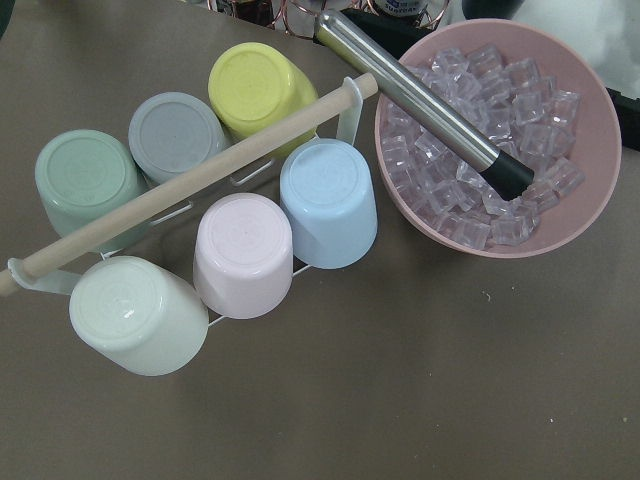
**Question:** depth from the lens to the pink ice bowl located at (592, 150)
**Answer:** 39.4 centimetres

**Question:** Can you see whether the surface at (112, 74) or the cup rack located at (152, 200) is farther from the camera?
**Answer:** the surface at (112, 74)

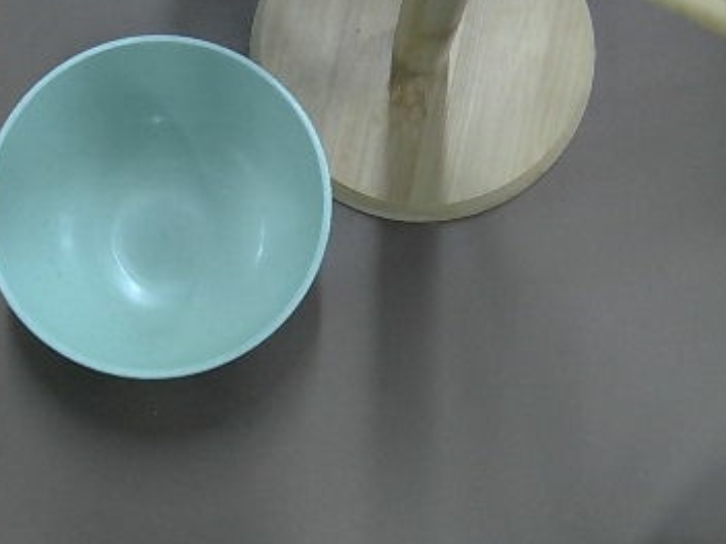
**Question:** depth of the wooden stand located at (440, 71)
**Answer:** 42.3 centimetres

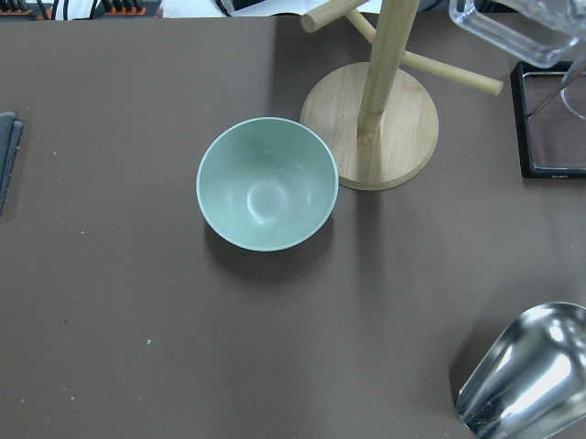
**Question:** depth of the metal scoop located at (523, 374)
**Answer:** 38.5 centimetres

